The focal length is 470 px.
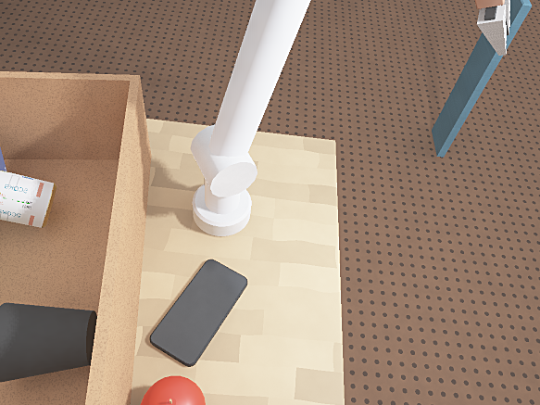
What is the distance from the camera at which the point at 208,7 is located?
2527mm

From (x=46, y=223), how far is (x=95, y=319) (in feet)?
0.657

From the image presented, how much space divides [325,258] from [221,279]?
16.2 cm

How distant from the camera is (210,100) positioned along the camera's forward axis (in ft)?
6.887

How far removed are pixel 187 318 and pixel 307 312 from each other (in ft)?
0.544

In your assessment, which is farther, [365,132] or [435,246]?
[365,132]

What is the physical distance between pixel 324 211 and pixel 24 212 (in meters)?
0.441

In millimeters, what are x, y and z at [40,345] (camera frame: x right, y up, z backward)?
(-252, -157, -525)

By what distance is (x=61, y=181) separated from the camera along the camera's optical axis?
2.466ft

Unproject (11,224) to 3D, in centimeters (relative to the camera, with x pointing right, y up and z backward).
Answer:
(-37.8, -3.2, -69.7)

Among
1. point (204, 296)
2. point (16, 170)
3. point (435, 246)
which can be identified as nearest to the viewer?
point (204, 296)

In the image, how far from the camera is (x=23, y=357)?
1.710 feet

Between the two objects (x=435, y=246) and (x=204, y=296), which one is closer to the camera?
(x=204, y=296)

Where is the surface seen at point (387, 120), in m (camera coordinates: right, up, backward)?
(0.534, 0.370, -2.138)

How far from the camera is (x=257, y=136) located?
857 mm

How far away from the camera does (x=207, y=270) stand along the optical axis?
0.679 metres

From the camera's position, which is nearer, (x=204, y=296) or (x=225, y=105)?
(x=225, y=105)

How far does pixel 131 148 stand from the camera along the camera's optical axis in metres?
0.588

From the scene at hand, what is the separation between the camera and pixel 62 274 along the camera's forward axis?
0.659 m

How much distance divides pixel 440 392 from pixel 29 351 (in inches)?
50.04

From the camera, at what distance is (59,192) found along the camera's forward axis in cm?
73.9

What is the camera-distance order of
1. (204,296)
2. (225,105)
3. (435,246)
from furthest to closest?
(435,246) > (204,296) > (225,105)

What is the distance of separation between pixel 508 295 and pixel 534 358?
0.221 metres
